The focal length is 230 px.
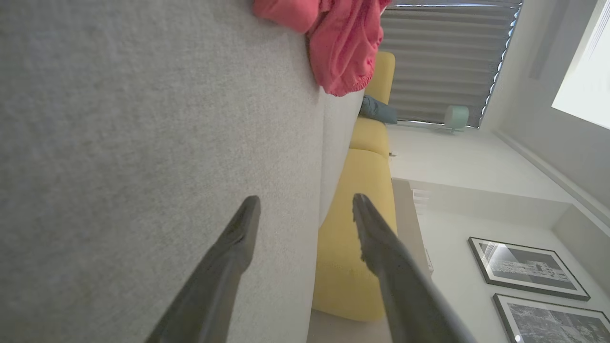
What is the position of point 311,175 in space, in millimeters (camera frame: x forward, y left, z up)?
(333, -10, 9)

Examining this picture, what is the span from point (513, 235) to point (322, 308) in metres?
1.839

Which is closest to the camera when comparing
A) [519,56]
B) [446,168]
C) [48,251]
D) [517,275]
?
[48,251]

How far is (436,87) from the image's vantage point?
328.4 cm

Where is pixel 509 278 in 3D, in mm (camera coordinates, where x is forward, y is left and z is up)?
(1440, -1311, -628)

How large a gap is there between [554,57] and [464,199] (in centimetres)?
213.3

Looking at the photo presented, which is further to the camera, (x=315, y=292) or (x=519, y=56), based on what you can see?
(x=519, y=56)

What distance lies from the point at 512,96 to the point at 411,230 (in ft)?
10.097

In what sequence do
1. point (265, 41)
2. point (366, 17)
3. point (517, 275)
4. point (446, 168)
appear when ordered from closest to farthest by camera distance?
point (265, 41) < point (366, 17) < point (517, 275) < point (446, 168)

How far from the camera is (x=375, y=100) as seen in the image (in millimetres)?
2497

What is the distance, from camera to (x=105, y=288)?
8.7 cm

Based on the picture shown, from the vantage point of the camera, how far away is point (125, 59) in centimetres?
7.8

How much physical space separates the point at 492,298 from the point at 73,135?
6.161ft

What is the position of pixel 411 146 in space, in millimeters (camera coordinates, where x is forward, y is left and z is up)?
(2689, -1225, 406)

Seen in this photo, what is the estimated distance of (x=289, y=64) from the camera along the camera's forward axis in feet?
0.649

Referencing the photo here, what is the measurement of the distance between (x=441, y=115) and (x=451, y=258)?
8.514ft

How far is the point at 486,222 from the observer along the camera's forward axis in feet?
6.407

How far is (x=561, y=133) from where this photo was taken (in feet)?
7.290

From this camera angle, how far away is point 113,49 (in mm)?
74

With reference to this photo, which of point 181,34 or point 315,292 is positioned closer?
point 181,34

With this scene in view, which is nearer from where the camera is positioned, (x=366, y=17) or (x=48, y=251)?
(x=48, y=251)

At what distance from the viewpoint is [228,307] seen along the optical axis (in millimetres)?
68

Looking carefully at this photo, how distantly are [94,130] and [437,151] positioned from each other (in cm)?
296.5
